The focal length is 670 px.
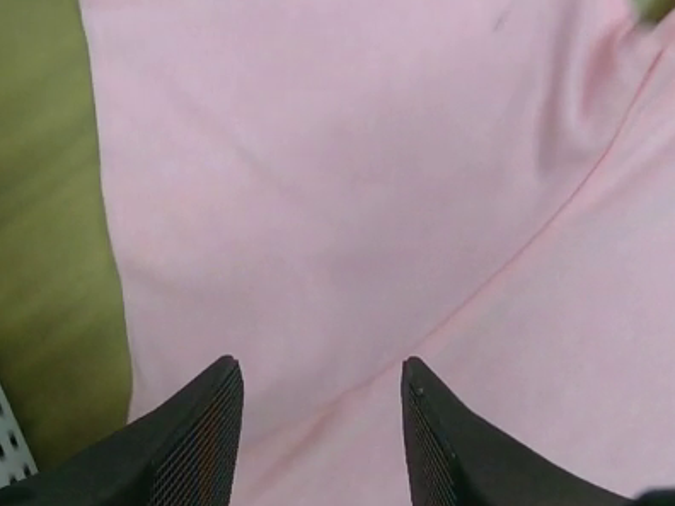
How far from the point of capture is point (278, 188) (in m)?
0.222

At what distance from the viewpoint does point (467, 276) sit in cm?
21.9

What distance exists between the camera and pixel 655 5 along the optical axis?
0.216m

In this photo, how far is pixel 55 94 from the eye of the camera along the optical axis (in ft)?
0.740

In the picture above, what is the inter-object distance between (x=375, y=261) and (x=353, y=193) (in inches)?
0.93

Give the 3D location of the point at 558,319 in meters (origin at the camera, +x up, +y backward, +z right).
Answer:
(-0.022, -0.218, 0.073)

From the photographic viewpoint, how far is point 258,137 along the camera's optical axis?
22.2cm

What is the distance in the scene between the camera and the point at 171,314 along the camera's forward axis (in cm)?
22.5

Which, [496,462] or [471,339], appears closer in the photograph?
[496,462]

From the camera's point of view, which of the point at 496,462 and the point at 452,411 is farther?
the point at 452,411

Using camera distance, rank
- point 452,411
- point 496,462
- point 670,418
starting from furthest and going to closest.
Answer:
1. point 670,418
2. point 452,411
3. point 496,462

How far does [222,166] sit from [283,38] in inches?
1.82

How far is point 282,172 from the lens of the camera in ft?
0.728

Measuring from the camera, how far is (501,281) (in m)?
0.219

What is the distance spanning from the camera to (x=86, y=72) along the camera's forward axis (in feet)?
0.738

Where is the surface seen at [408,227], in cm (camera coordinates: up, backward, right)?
(0.8, -22.0, 2.3)

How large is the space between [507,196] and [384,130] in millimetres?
46

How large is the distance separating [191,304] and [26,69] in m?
0.096

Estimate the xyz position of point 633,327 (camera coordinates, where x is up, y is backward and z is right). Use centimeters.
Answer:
(-2.5, -21.7, 9.7)

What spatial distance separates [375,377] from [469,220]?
60 millimetres

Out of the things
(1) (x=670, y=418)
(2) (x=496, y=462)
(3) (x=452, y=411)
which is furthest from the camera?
(1) (x=670, y=418)

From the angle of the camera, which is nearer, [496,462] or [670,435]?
[496,462]

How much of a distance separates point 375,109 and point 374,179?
23mm
